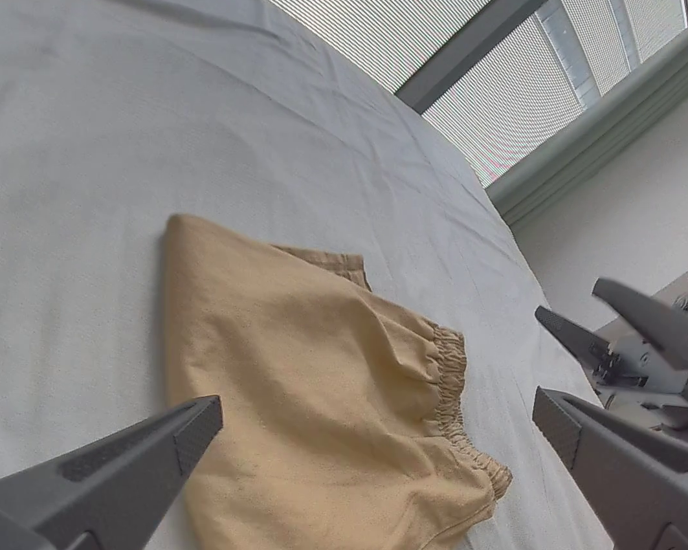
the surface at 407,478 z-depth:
20.5 centimeters.
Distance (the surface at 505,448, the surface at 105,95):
55.4 centimeters.
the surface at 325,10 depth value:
93.3 centimeters.
